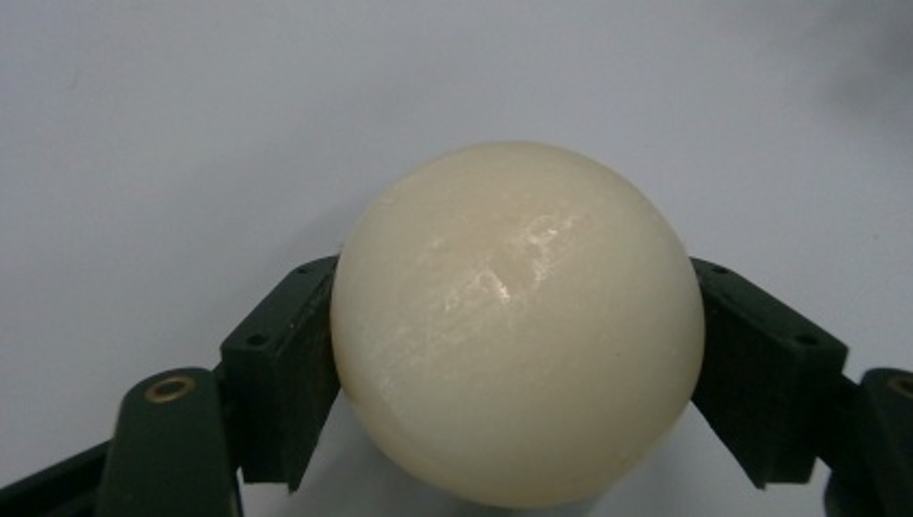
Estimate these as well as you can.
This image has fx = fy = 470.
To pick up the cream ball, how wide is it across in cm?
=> 6.0cm
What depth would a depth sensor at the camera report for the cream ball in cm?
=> 6.9cm
